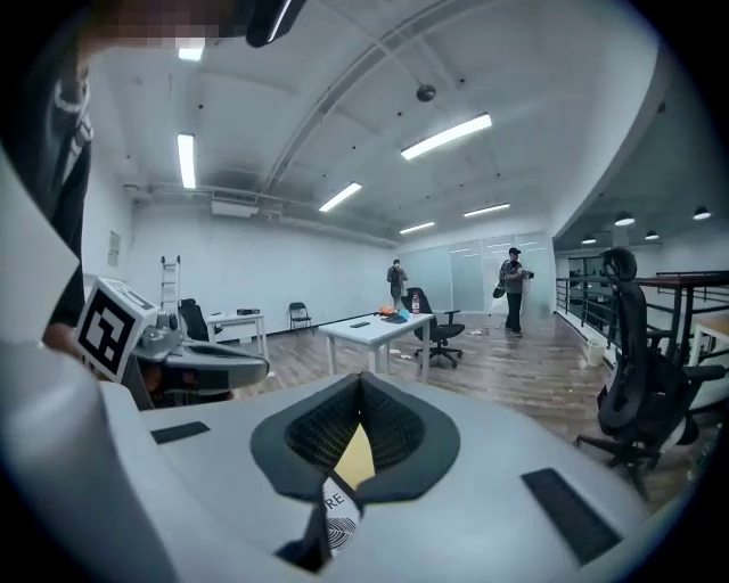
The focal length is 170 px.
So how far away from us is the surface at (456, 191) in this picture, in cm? Approx. 436.7 cm.
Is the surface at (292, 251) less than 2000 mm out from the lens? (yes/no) No.
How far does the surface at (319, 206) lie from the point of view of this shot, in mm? Approx. 3542 mm.
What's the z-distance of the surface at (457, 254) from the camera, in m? Approx. 5.128 m.
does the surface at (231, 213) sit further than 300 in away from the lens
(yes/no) No.
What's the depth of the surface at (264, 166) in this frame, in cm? Approx. 259.1 cm.
